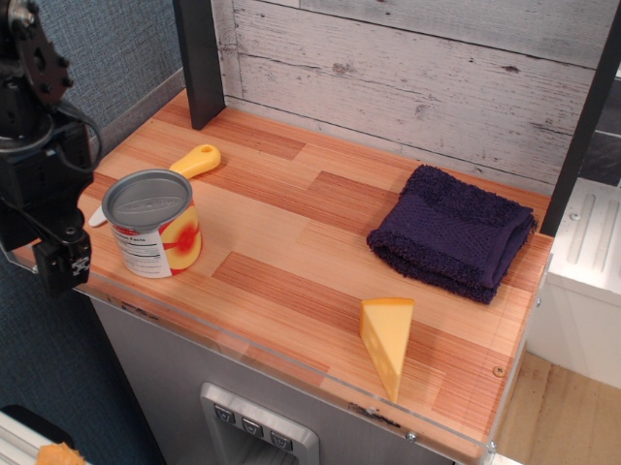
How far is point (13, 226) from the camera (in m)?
0.376
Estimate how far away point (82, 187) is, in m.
0.344
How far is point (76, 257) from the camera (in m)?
0.328
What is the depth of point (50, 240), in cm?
33.0
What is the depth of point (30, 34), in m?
0.267
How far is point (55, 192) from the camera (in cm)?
33.5
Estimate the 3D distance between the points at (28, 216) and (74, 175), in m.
0.034
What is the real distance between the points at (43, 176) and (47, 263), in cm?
4.8
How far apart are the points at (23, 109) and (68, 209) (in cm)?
6.3
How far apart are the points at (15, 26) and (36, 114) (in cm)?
5.9
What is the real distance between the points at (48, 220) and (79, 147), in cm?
4.4
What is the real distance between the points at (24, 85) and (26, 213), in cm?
7.4
